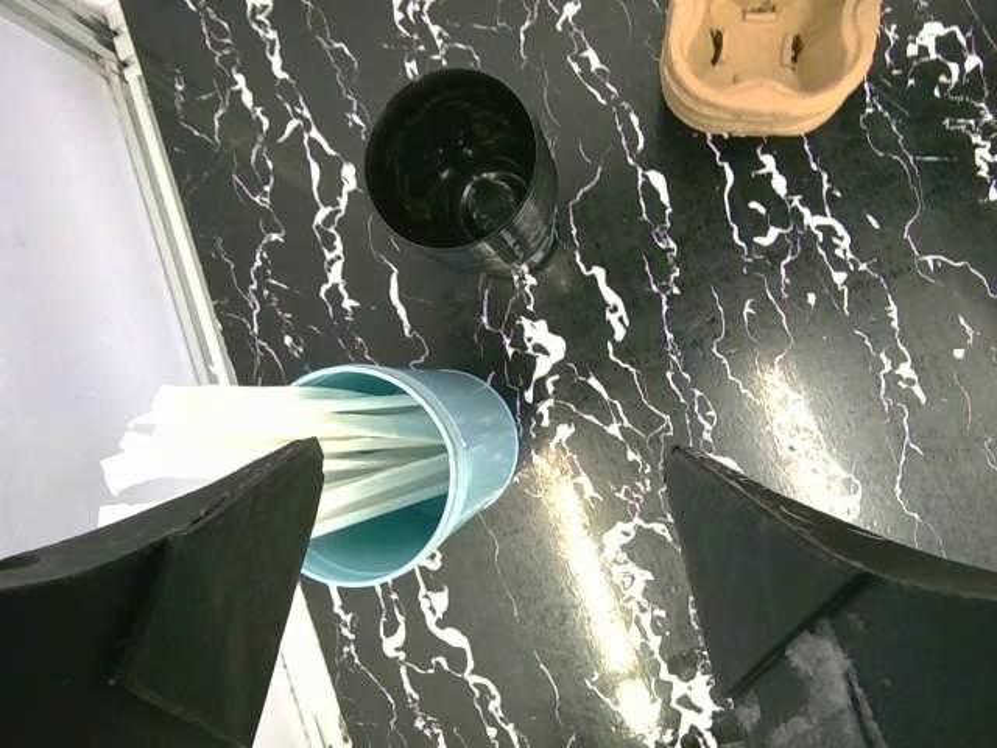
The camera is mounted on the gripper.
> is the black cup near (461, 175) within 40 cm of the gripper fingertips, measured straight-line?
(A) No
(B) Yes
B
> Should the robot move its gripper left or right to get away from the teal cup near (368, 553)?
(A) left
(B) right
B
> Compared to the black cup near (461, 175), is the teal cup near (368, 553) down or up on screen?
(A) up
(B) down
B
